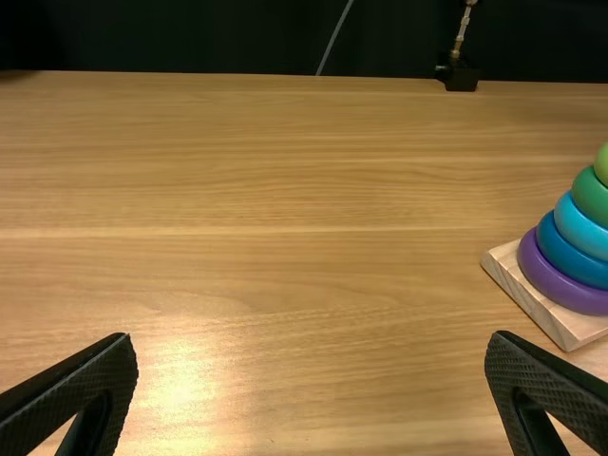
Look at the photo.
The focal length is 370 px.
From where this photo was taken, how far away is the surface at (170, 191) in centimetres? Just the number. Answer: 34.5
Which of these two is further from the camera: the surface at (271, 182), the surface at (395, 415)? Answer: surface at (271, 182)
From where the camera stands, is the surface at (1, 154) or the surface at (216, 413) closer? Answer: surface at (216, 413)
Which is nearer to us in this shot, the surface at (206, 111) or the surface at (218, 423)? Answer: surface at (218, 423)
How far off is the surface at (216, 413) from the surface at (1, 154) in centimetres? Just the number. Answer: 36.4
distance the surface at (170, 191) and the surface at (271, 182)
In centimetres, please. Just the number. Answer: 9.4
